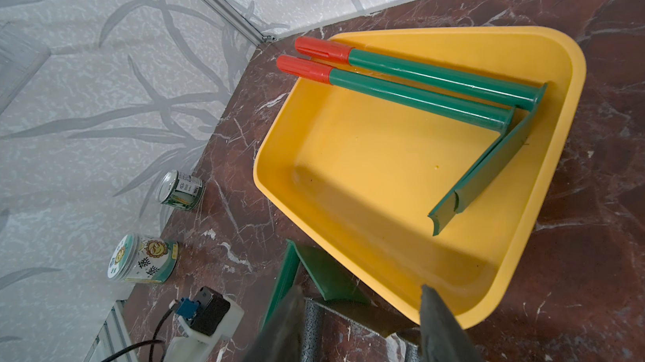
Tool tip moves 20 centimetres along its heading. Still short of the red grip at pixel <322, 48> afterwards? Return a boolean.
True

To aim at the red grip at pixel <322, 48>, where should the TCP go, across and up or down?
Left by 5.8 centimetres / up by 3.4 centimetres.

